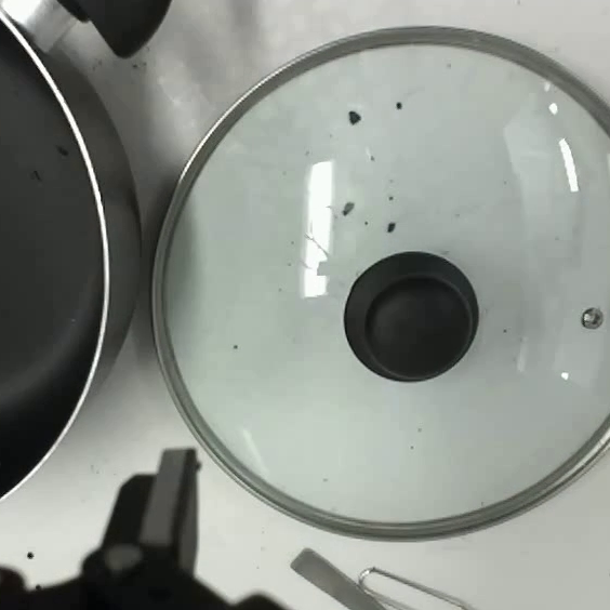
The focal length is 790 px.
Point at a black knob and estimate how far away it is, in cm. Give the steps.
Position in the image: (412, 299)
Edges: (345, 316), (478, 316)
Size in pixels = 478 - 345 = 133 px
Real size ~ 5.7 cm
Depth = focal length * real size / size in pixels = 790 * 5.7 / 133 = 33.9 cm
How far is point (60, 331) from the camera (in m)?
0.414
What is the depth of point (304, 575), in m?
0.439
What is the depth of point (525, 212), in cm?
37.7
